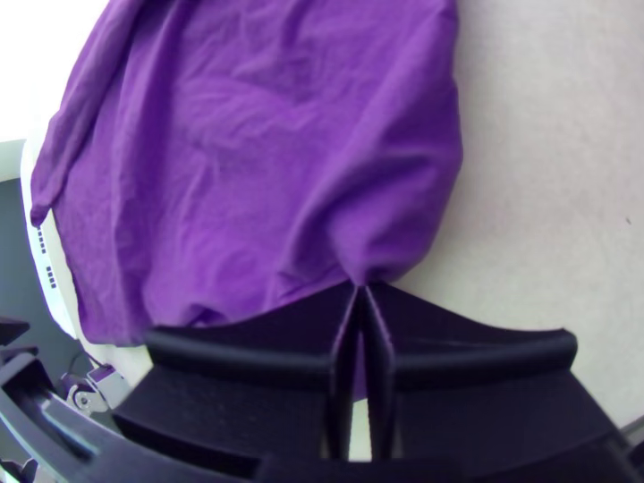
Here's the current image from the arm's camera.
### Work out how far pixel (246, 91) is from the camera's viewpoint. (Unit: centimeters) Digits only.
13.1

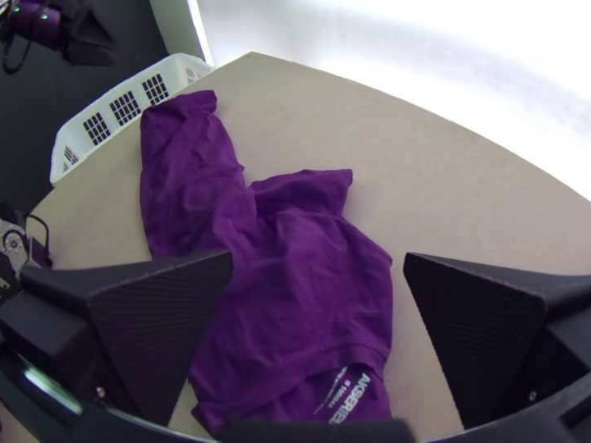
### Work out how far pixel (301, 49) is from the camera's viewpoint. (Unit: centimeters) Digits only.
59.2

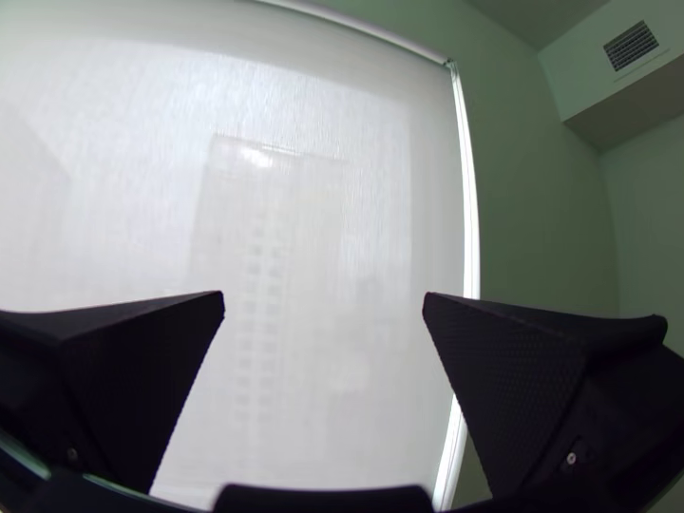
### Work out how far pixel (89, 73) is from the camera's viewpoint. (Unit: centimeters) Digits only.
38.6

